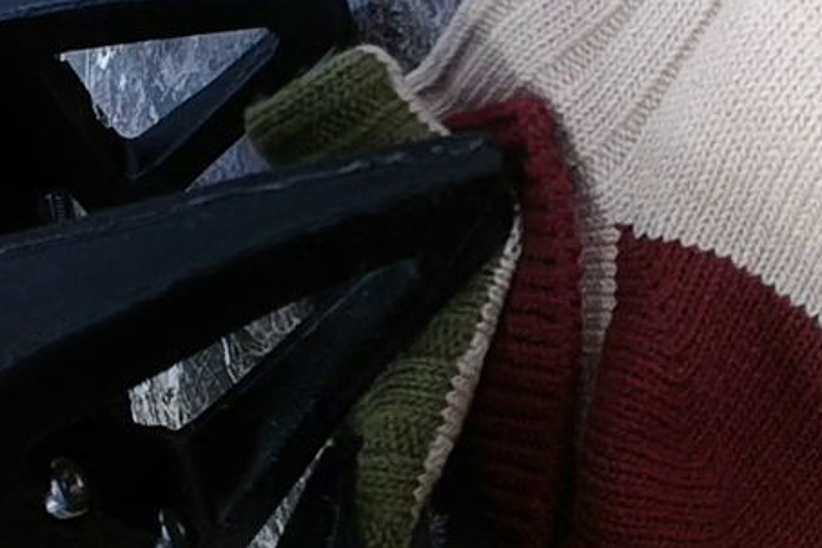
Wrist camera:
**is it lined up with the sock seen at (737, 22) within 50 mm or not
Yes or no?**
No.

